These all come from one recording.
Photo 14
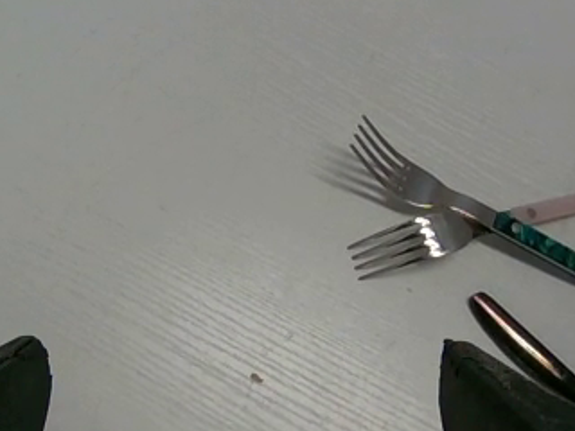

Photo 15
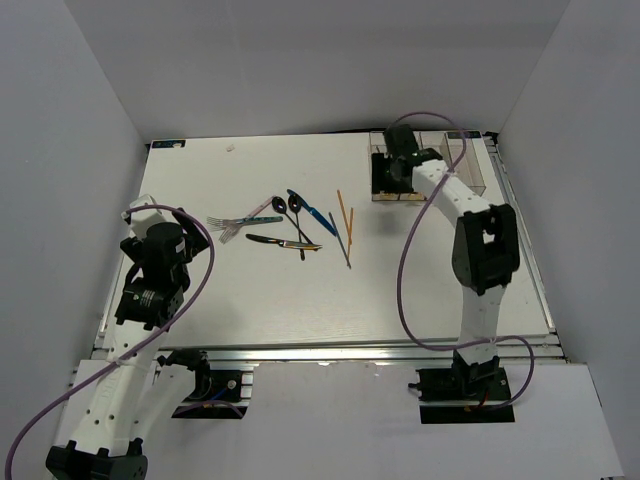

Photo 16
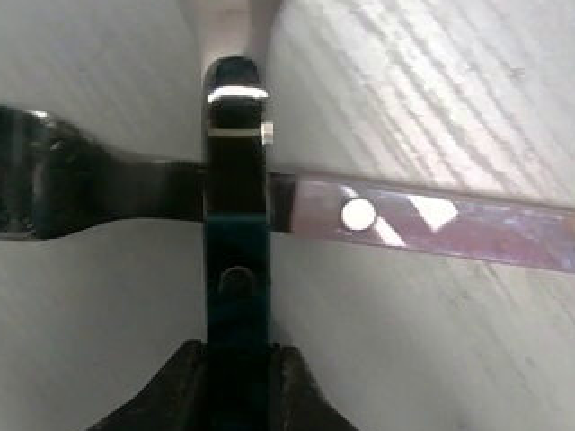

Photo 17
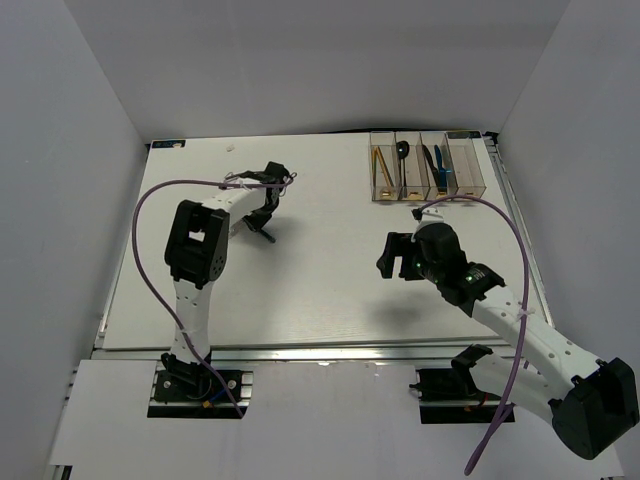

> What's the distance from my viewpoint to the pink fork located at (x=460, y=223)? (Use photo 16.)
The range from the camera to the pink fork located at (x=460, y=223) is 0.14 m.
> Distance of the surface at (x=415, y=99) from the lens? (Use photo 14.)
The depth at the surface at (x=415, y=99) is 0.44 m.
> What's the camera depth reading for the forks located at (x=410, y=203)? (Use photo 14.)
Measured from the camera, the forks located at (x=410, y=203) are 0.41 m away.
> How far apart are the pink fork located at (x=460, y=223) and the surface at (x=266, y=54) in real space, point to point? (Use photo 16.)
The estimated distance from the surface at (x=266, y=54) to the pink fork located at (x=460, y=223) is 0.05 m.
